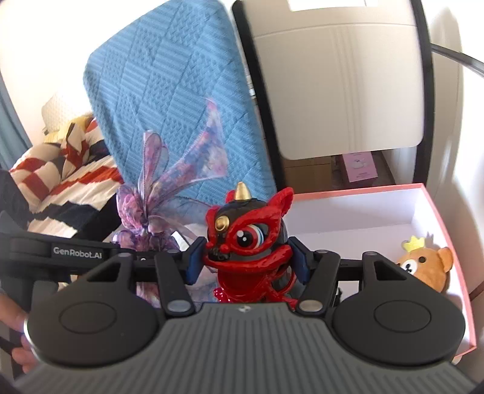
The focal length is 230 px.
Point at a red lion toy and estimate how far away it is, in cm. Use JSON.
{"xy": [249, 251], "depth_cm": 10.9}
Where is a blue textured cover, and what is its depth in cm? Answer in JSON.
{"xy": [152, 77], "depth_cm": 31.1}
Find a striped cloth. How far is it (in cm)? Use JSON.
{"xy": [66, 179], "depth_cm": 81.8}
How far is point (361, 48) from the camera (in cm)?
25.5
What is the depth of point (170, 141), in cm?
38.3
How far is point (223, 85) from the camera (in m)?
0.282
